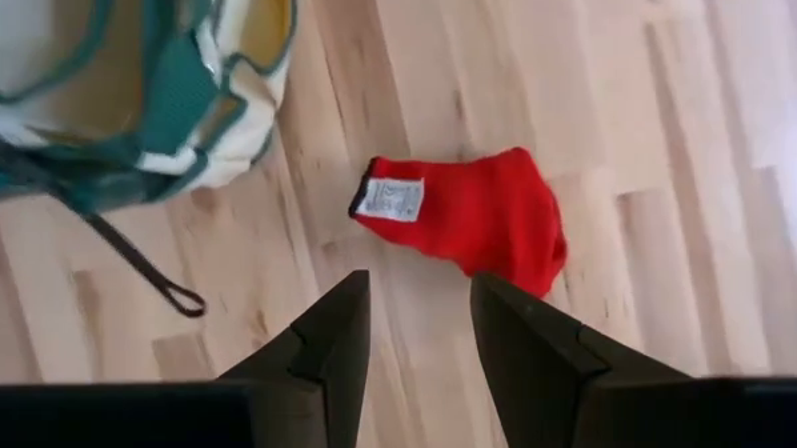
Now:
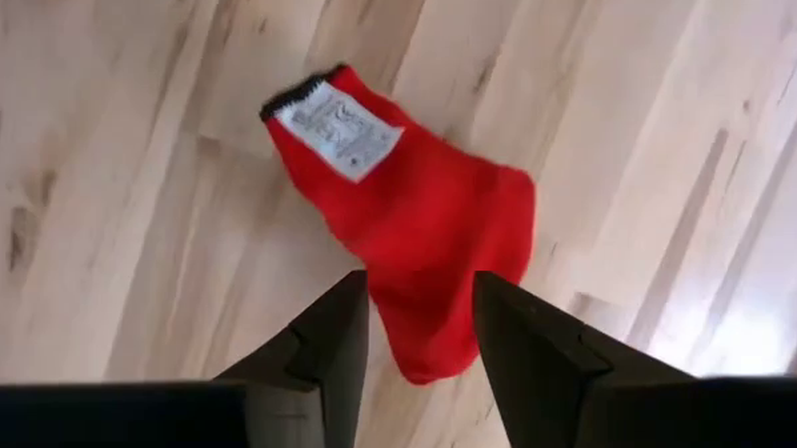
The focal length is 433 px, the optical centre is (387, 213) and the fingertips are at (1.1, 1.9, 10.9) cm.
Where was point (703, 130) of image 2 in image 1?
[630, 33]
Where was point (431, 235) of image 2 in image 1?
[476, 222]
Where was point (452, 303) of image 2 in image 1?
[512, 253]
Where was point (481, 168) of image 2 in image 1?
[484, 165]
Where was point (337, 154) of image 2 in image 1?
[398, 212]
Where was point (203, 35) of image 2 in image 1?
[291, 191]
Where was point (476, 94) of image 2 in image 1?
[461, 118]
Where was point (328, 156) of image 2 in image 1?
[394, 216]
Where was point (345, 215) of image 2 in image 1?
[422, 241]
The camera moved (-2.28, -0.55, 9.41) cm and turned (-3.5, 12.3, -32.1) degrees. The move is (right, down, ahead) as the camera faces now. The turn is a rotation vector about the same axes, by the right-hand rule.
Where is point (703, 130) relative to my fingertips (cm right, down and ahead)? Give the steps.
Same point in image 1: (630, 33)
Lens distortion: small
With the camera's turn undone = (630, 33) rotated by (3.5, -12.3, 32.1) degrees = (584, 144)
Disparity in x = 584 - 703 = -119 px
Pixels from centre = 584 - 387 = 197 px
Depth = (focal length * move right - pixels from centre * move ahead) / disparity = (433 * (-2.28) - 197 * 9.41) / (-119) = (-987.24 - 1853.77) / (-119) = -2841.01 / (-119) = 23.9 cm
Right of the camera ≈ 17.6 cm
Down from the camera ≈ -4.7 cm
From the fingertips = (right, down, depth) - fingertips = (17.6, -4.7, 23.9) - (1.1, 1.9, 10.9) = (16.5, -6.6, 13.0) cm
Is that point where the fingertips would close? no
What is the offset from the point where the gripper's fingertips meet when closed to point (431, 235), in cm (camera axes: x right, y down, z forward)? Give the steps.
Same point in image 1: (476, 222)
Lens distortion: small
With the camera's turn undone = (476, 222) rotated by (3.5, -12.3, 32.1) degrees = (376, 217)
Disparity in x = 376 - 431 = -55 px
Pixels from centre = 376 - 387 = -11 px
Depth = (focal length * move right - pixels from centre * move ahead) / disparity = (433 * (-2.28) - (-11) * 9.41) / (-55) = (-987.24 - (-103.51)) / (-55) = -883.73 / (-55) = 16.1 cm
Right of the camera = (x - centre x) * depth / focal length = (431 - 387) * 16.1 / 433 = 1.6 cm
Down from the camera = (y - centre y) * depth / focal length = (235 - 213) * 16.1 / 433 = 0.8 cm
From the fingertips = (right, down, depth) - fingertips = (1.6, 0.8, 16.1) - (1.1, 1.9, 10.9) = (0.5, -1.1, 5.2) cm
Is that point where the fingertips would close? no
